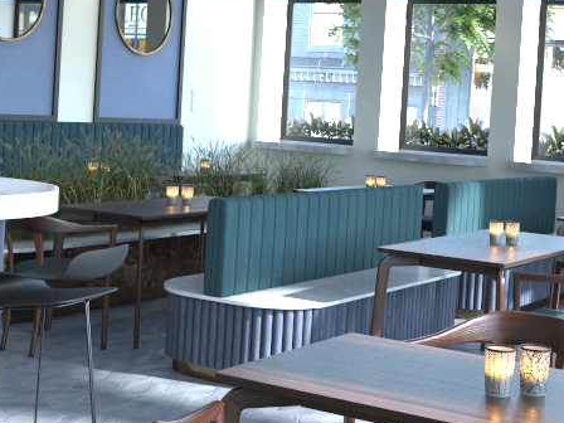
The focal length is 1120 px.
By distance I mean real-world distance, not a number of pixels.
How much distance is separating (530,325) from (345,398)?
1251mm

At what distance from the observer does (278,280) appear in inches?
241

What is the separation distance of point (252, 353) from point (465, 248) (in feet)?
3.97

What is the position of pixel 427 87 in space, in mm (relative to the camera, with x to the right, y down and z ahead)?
(1617, -1377, 12287)

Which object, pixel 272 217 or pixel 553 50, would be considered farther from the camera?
pixel 553 50

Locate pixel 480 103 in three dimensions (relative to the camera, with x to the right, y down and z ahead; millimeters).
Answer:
(2148, -1163, 11941)

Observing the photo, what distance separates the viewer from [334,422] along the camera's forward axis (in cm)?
522

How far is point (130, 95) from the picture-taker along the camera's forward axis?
1131cm

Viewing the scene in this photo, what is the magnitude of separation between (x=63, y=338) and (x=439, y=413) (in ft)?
14.5

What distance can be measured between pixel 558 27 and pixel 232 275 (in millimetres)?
6821

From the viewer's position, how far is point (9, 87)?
10.0m

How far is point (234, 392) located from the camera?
2934 millimetres

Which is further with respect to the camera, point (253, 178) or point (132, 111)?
point (132, 111)

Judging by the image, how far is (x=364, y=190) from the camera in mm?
6867

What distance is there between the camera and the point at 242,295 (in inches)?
230

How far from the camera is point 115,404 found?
5.37 m

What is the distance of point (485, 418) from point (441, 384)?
307mm

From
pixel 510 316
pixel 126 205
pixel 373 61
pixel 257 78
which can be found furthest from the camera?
pixel 257 78

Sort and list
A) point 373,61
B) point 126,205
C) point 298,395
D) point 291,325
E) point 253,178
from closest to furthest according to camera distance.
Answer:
point 298,395
point 291,325
point 126,205
point 253,178
point 373,61

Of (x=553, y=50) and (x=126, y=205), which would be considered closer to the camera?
(x=126, y=205)

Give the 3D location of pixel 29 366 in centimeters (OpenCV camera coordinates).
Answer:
(-131, 80, 601)

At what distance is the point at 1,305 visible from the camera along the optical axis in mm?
3667

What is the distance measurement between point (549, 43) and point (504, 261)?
6.66 metres
